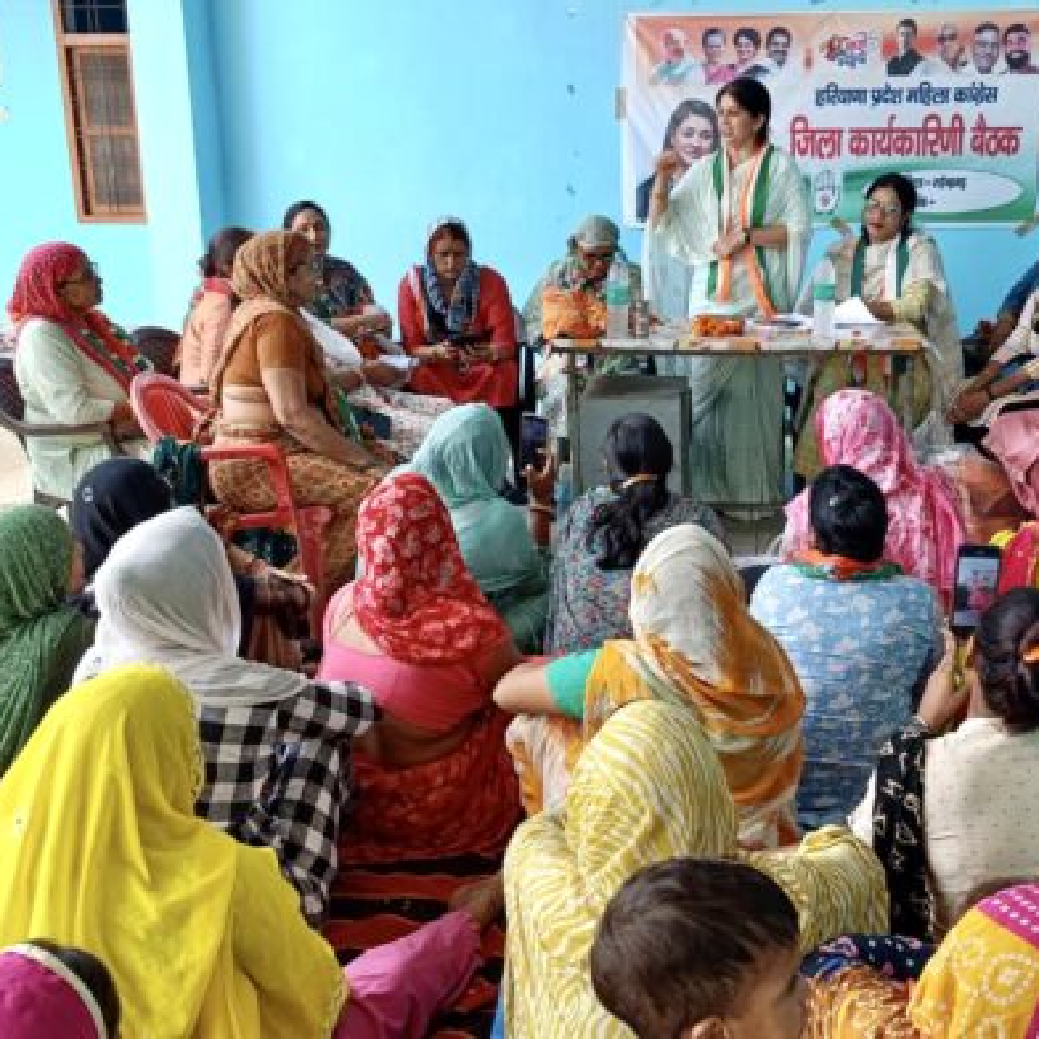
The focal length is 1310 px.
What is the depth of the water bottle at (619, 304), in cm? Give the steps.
Opposite edges: (619, 260), (619, 338)
Actual size: about 30.5 cm
Size in the image = 338 - 260 = 78 px
Depth = focal length * actual size / size in the image = 1310 * 30.5 / 78 = 512.2 cm
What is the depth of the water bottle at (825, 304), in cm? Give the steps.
Opposite edges: (824, 260), (822, 338)
Actual size: about 30.2 cm
Size in the image = sqrt((824 - 822)^2 + (338 - 260)^2) = 78 px
Depth = focal length * actual size / size in the image = 1310 * 30.2 / 78 = 507.2 cm
